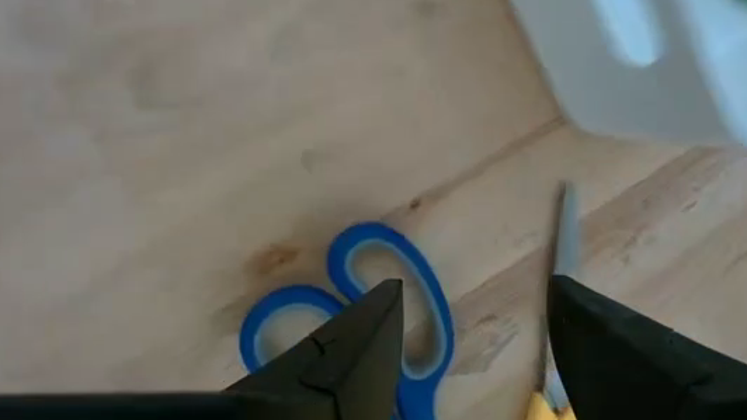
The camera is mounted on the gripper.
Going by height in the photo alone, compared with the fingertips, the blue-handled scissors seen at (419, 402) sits lower.
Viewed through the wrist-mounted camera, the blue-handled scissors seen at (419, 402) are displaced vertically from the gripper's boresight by 8.1 centimeters down.
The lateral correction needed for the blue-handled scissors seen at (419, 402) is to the left.
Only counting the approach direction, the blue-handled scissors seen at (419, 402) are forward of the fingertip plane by 5.1 centimeters.
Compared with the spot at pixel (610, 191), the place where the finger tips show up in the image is lower.
